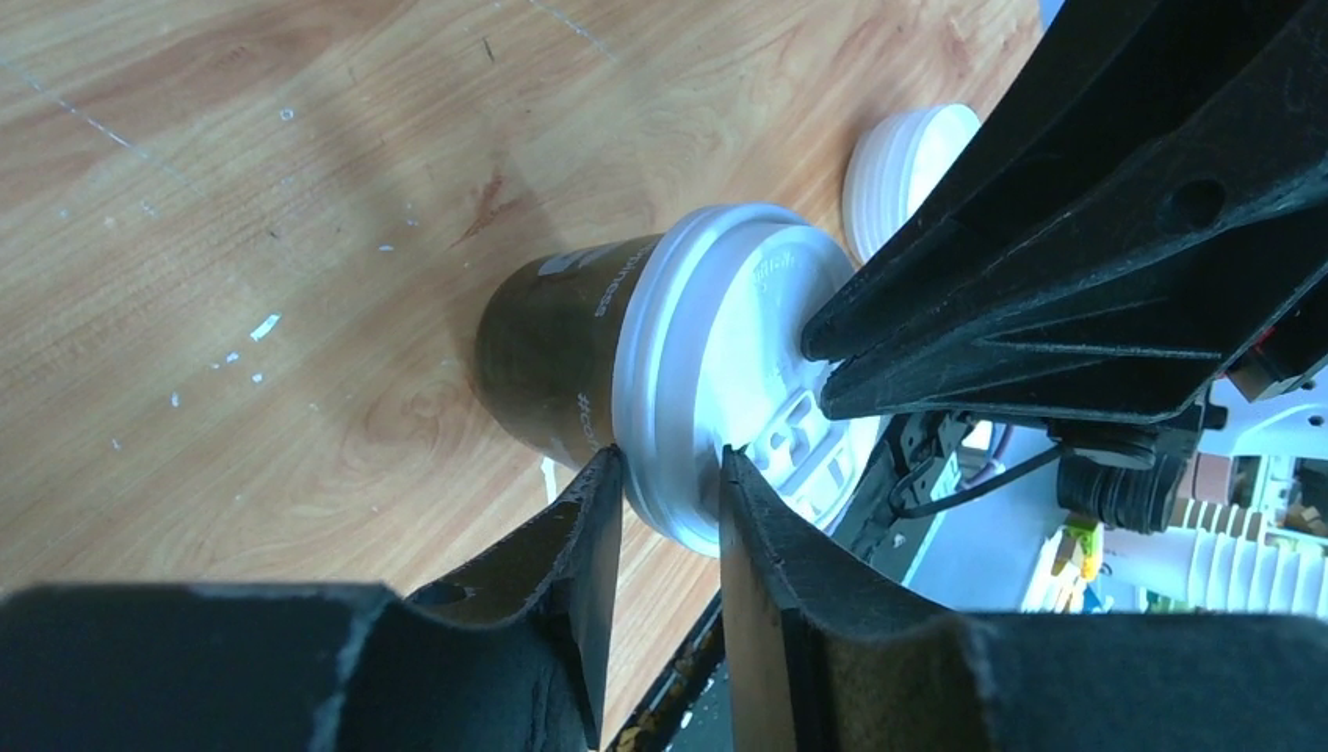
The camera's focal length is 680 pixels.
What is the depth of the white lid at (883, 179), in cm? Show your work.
Physical size ≈ 7.3 cm
Edges: (846, 227), (943, 105)
Apparent size = √((943 − 846)² + (227 − 105)²) = 156 px
Depth = focal length × physical size / apparent size = 680 × 7.3 / 156 = 31.8 cm
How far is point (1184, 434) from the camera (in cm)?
36.0
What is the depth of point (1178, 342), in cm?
13.7
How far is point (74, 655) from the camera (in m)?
0.032
